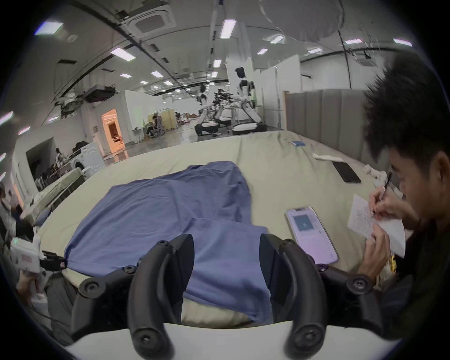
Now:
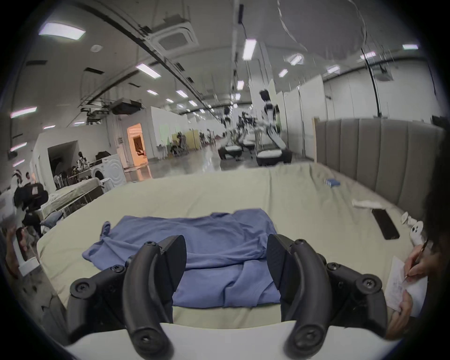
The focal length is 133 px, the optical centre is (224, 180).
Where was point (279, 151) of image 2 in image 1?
[254, 124]
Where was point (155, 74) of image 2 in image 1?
[129, 57]
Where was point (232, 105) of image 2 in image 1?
[208, 82]
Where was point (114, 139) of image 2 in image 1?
[89, 128]
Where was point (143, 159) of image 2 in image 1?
[120, 144]
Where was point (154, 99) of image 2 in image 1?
[128, 82]
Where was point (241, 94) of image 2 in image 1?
[217, 72]
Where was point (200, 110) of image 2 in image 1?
[176, 90]
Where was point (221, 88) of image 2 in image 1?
[197, 66]
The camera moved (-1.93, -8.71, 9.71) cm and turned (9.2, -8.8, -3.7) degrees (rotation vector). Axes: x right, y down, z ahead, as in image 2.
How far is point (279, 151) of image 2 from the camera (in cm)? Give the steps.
In image 1: (254, 124)
Lens distortion: small
Corrected for the turn = (254, 124) rotated by (-9.2, 8.8, 3.7) degrees = (277, 148)
Shift in y = 148 - 151 = -3 px, too small to triangulate
Depth by eye: about 237.3 cm
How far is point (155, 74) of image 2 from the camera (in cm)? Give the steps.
In image 1: (129, 57)
Lens distortion: too large to triangulate
Depth by eye: about 329.0 cm
